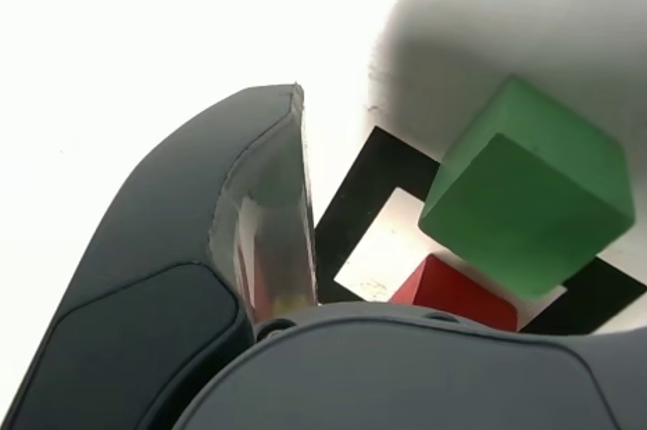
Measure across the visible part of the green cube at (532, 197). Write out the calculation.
Real size ≈ 5.5 cm
Opposite edges: (482, 272), (586, 120)
Size in pixels = √((586 - 482)² + (272 - 120)²) = 184 px
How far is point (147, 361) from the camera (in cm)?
6.3
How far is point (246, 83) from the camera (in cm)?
20.8
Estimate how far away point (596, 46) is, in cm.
15.2
